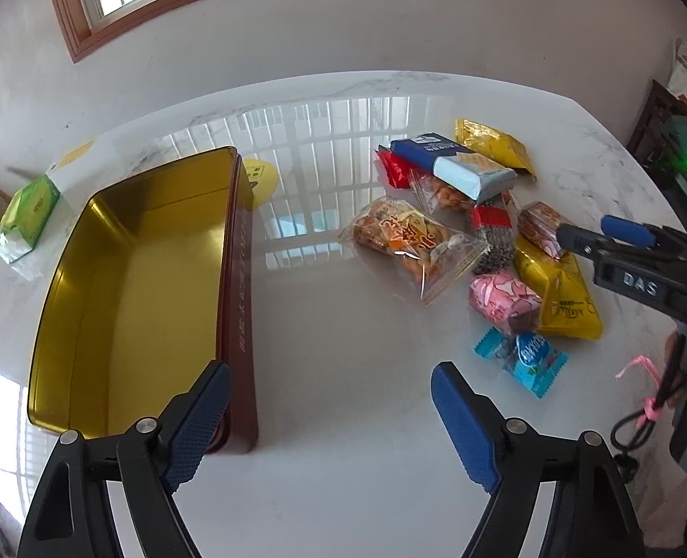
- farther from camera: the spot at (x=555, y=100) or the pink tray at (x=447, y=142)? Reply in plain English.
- No pink tray in view, so I can't say.
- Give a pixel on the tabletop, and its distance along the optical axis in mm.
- (x=330, y=487), 136 mm
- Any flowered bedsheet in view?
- No.
